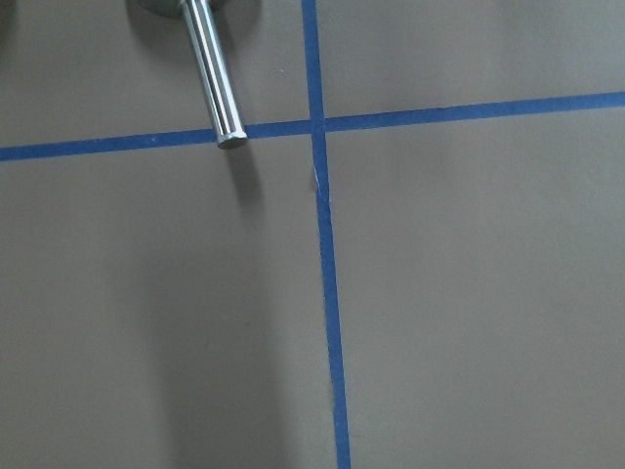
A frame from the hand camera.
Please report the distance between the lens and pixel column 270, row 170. Approximately 0.321 m.
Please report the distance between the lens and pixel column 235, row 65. Approximately 0.319 m.
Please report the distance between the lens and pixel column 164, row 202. Approximately 0.325 m.
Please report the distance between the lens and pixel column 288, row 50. Approximately 0.318 m.
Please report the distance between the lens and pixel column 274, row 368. Approximately 0.326 m.
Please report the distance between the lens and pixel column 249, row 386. Approximately 0.327 m.
